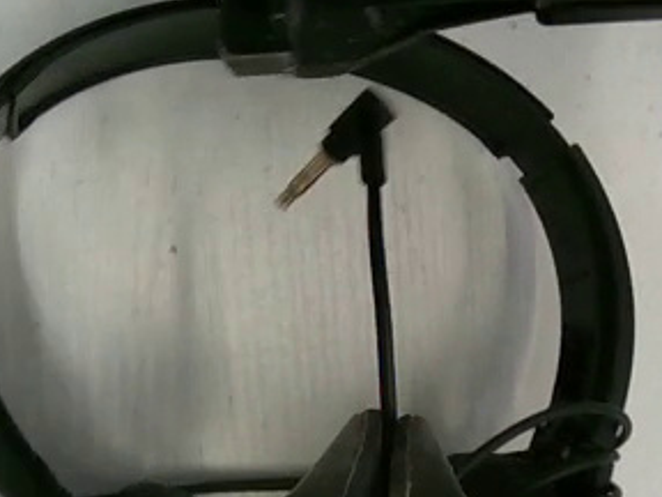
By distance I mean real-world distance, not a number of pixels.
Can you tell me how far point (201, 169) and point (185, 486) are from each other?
7.6 cm

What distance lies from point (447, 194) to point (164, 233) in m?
0.075

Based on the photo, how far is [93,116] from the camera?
0.213 metres

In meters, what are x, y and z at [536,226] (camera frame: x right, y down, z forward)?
(0.058, -0.006, 0.252)

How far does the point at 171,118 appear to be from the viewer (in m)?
0.218

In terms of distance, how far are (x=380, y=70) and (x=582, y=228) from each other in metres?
0.064

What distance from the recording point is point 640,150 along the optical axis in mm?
264

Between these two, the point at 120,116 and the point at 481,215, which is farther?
the point at 481,215

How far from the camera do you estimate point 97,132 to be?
0.699ft

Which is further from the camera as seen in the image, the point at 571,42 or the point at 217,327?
the point at 571,42

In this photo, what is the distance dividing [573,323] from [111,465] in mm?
118

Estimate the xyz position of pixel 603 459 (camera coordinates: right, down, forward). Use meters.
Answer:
(0.064, 0.049, 0.203)

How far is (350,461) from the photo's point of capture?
4.60 inches

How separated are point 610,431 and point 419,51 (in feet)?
0.334

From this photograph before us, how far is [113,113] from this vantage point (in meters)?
0.214

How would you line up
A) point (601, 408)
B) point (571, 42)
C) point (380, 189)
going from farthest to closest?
point (571, 42), point (380, 189), point (601, 408)

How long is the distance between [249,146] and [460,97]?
2.11 inches

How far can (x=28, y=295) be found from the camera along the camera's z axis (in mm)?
208

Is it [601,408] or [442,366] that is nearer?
[601,408]

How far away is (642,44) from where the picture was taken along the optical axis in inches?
10.37

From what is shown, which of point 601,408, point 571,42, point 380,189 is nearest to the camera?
point 601,408

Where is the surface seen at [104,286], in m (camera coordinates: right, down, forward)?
(-0.051, 0.009, 0.213)

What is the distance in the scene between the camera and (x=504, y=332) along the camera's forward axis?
0.816 feet
